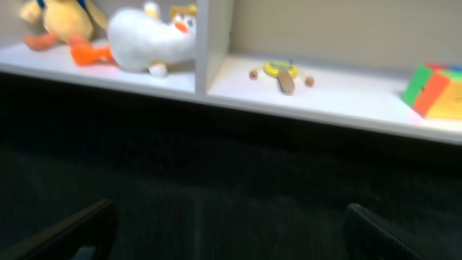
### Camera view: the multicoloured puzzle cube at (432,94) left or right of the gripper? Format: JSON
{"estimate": "right"}

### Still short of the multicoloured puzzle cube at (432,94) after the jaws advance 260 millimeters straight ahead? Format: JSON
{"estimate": false}

